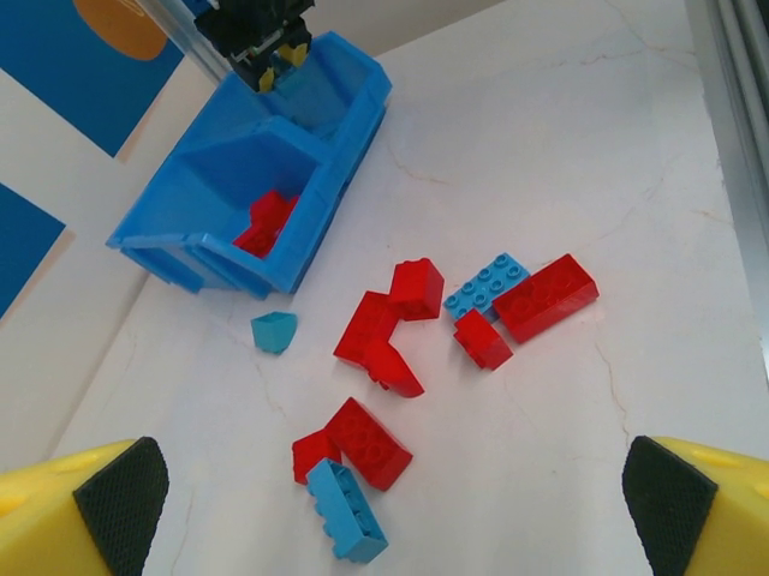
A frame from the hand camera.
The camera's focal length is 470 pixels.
If someone pokes the right side of the red lego at (561, 288) from the camera's perspective, does it slide closer or farther with respect to the light blue lego at (353, 528)? Closer
Would nudging the red lego at (561, 288) rightward in the camera's view give it more room from the light blue lego at (353, 528)? Yes
In a top-to-bottom list of what's in the photo, would the light blue lego at (353, 528) be placed ahead of the red lego at (561, 288)? No
